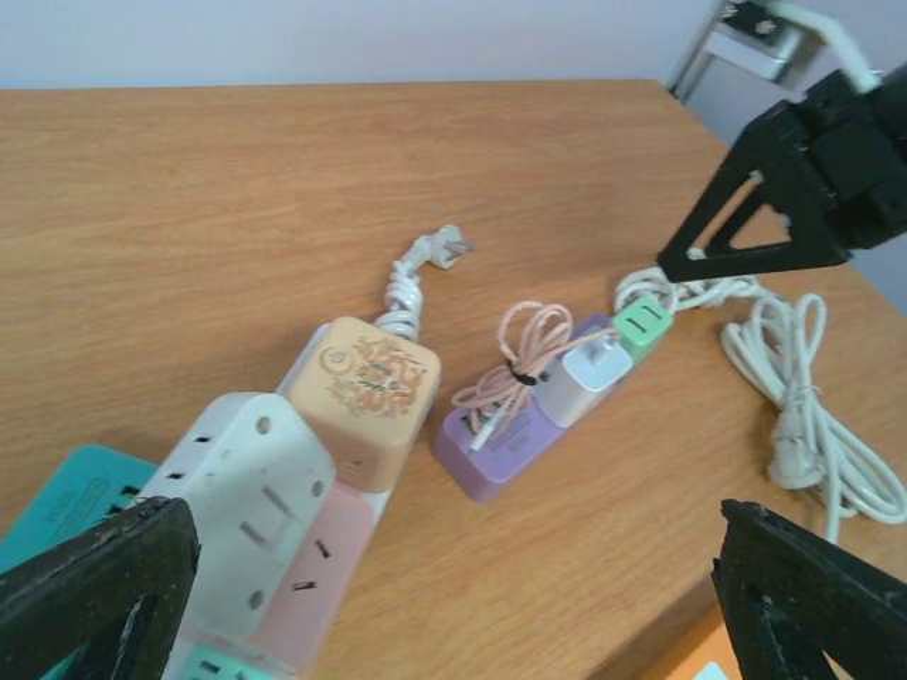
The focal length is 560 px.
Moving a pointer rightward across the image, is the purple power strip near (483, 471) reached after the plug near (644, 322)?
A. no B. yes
A.

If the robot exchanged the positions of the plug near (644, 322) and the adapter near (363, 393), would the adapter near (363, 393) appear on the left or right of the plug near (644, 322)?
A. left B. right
B.

